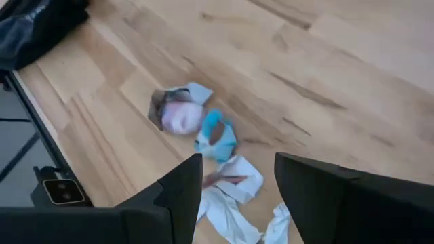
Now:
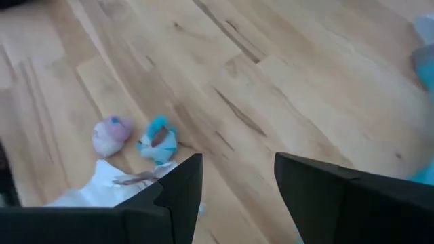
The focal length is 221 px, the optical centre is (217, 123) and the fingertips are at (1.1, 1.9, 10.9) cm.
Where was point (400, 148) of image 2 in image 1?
out of view
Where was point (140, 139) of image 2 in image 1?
[197, 139]
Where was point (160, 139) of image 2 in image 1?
[217, 136]
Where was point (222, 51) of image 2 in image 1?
[263, 28]
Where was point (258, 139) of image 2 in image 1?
[335, 115]
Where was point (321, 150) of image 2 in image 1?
[423, 109]
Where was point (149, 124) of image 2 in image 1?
[203, 123]
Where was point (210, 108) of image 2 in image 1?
[268, 93]
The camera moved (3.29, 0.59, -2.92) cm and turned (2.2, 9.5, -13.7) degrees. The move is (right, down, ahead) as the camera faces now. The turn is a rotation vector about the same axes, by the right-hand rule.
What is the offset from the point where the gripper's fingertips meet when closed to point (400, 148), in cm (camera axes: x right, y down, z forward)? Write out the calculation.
Same point in image 1: out of view, so can't triangulate
Estimated depth ≈ 26.6 cm
Right of the camera ≈ 22.3 cm
Down from the camera ≈ 3.1 cm
Offset = (right, down, depth) - fingertips = (22.3, 3.1, 26.6) - (1.1, 1.9, 10.9) = (21.2, 1.2, 15.7) cm
Is that point where the fingertips would close? no
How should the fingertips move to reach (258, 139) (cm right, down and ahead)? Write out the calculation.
Same point in image 1: (335, 115)
Lens distortion: small
Without the rotation = (335, 115) rotated by (-2.2, -9.5, 13.7) degrees = (290, 146)
Shift in x = 290 - 258 = 32 px
Pixels from centre = 290 - 217 = 73 px
Depth = (focal length · move right - pixels from centre · move ahead) / shift = (221 · 3.29 - 73 · (-2.92)) / 32 = (727.09 - (-213.16)) / 32 = 940.25 / 32 = 29.4 cm
Right of the camera ≈ 5.3 cm
Down from the camera ≈ 2.1 cm
Offset = (right, down, depth) - fingertips = (5.3, 2.1, 29.4) - (1.1, 1.9, 10.9) = (4.2, 0.2, 18.5) cm
Is that point where the fingertips would close? no
